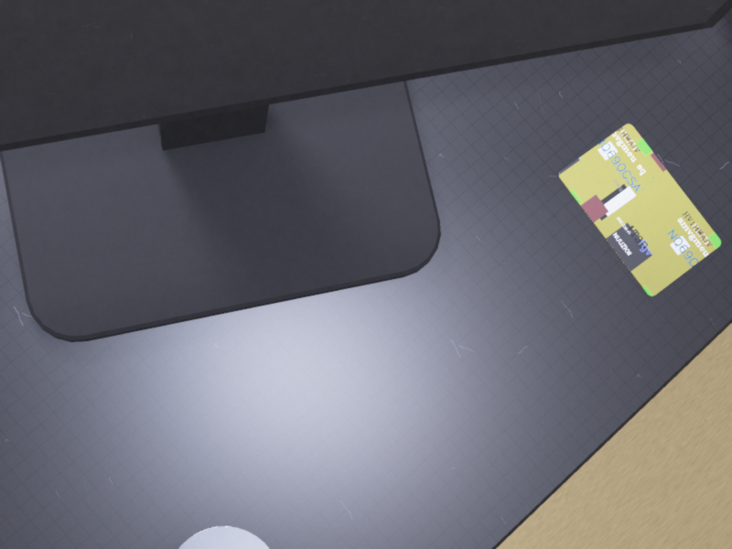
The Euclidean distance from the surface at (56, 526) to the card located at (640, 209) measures 35.5 cm.
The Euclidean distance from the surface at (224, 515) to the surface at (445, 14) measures 27.7 cm.
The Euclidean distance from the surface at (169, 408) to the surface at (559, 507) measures 74.0 cm.
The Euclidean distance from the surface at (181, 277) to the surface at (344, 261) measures 8.5 cm.
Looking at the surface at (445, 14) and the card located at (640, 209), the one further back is the card located at (640, 209).
